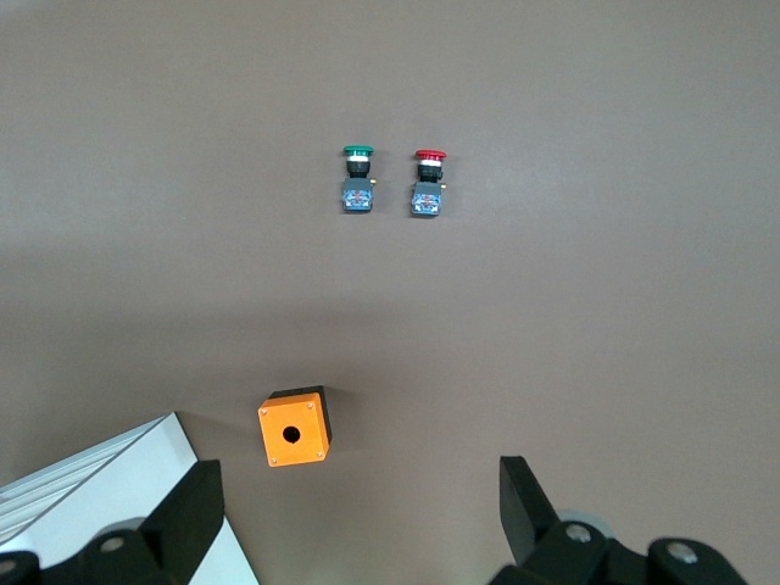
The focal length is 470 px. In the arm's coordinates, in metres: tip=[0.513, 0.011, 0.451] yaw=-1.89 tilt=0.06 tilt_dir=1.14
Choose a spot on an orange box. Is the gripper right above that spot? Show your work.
Orange box: at (294, 414)
Spot straight below the gripper: (403, 301)
Offset right in the image ≈ -0.134 m
Offset up in the image ≈ -0.133 m
Image right, in the arm's axes = (cos(yaw), sin(yaw)) = (cos(-1.89), sin(-1.89)) = (-0.314, -0.949)
Image up, in the arm's axes = (-sin(yaw), cos(yaw)) = (0.949, -0.314)
Move = offset right × image right + offset up × image up = -0.134 × (-0.314, -0.949) + (-0.133) × (0.949, -0.314) = (-0.084, 0.169) m
New position = tip + move = (0.513, 0.011) + (-0.084, 0.169) = (0.429, 0.180) m
Distance to move = √((-0.084)² + 0.169²) = 0.189 m
Lined up (within 0.02 m)? 0.189 ≥ 0.02, so no
